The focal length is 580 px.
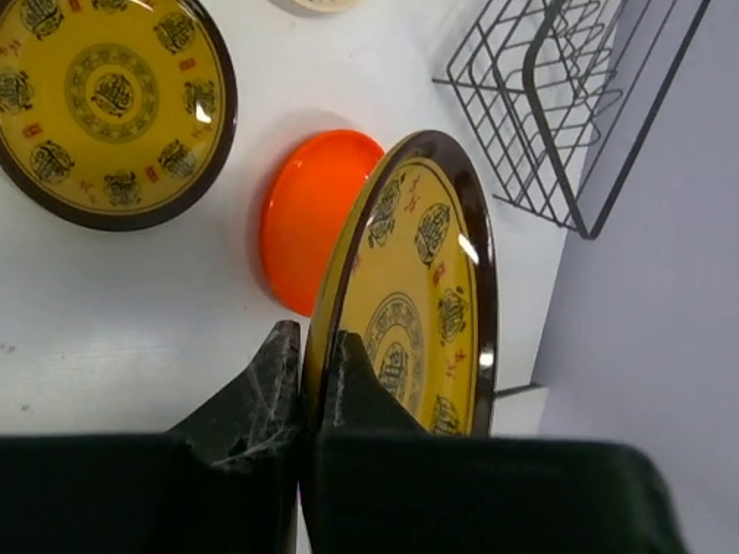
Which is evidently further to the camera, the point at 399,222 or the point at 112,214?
the point at 112,214

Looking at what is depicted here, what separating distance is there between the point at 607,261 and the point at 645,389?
0.183m

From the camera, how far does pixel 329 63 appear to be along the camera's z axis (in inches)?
17.23

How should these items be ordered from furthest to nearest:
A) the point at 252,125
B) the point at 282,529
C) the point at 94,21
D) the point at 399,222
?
1. the point at 252,125
2. the point at 94,21
3. the point at 399,222
4. the point at 282,529

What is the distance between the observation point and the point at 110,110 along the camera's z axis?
0.321 m

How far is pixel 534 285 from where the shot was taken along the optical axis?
2.576 ft

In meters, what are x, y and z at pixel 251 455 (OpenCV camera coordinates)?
(-0.014, 0.021, 0.066)

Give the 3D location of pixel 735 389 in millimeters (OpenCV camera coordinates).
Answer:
(456, 140, 734)

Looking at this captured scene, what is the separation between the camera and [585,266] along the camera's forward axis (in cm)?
86.1

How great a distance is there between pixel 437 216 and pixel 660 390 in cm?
70.9

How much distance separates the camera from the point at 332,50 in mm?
437

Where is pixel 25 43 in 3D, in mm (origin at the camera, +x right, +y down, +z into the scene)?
(-174, -119, 281)

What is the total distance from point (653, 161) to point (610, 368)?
294 millimetres

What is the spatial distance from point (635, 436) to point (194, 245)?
2.256ft

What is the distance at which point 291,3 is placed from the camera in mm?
401

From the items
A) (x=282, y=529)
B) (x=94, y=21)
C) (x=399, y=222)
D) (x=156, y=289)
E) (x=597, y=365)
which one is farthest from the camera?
(x=597, y=365)

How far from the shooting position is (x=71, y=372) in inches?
13.45

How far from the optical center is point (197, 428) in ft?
0.263

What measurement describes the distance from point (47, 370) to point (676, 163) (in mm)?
784

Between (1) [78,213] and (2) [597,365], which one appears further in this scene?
(2) [597,365]

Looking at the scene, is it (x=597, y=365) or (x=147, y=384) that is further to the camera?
(x=597, y=365)

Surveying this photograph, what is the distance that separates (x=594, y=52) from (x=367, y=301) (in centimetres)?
70.3

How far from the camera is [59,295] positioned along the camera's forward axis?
1.069 feet
